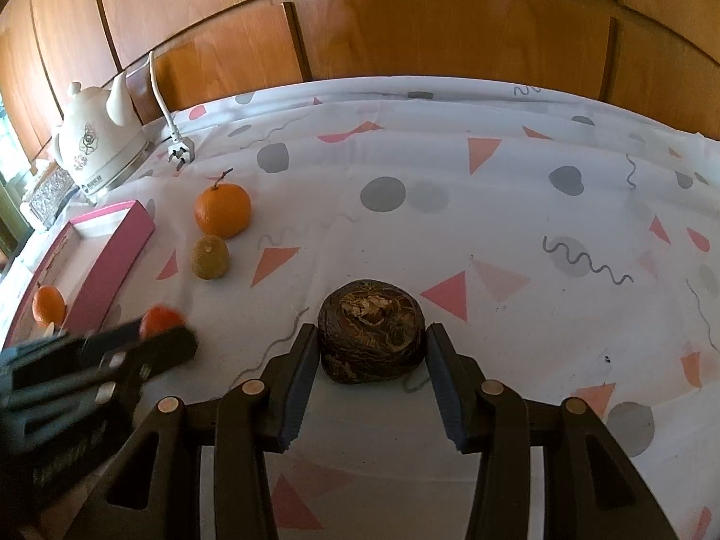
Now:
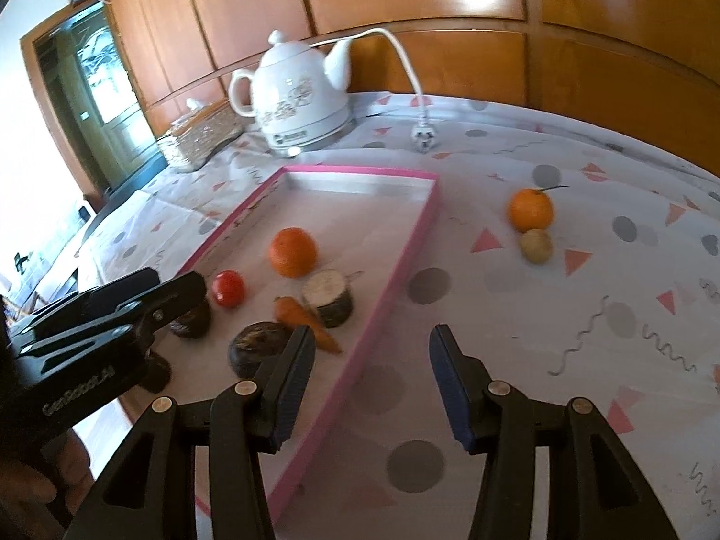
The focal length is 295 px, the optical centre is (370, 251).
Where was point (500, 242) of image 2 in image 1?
[178, 262]
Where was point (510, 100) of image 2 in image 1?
[285, 80]
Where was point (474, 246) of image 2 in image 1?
[158, 273]
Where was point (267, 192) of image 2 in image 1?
[58, 248]
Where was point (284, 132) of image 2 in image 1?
[86, 181]
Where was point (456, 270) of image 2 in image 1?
[136, 304]
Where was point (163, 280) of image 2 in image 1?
[15, 343]
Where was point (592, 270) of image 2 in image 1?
[292, 274]
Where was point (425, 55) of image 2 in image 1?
[201, 61]
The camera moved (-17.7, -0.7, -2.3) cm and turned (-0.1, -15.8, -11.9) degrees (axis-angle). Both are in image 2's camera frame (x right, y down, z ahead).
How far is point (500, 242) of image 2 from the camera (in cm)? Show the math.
In image 1: (178, 262)
Lens distortion: too large to triangulate
Depth ≈ 21.7 cm
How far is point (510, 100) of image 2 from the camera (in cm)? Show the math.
In image 1: (285, 80)
Lens distortion: too large to triangulate
Depth ≈ 36.0 cm
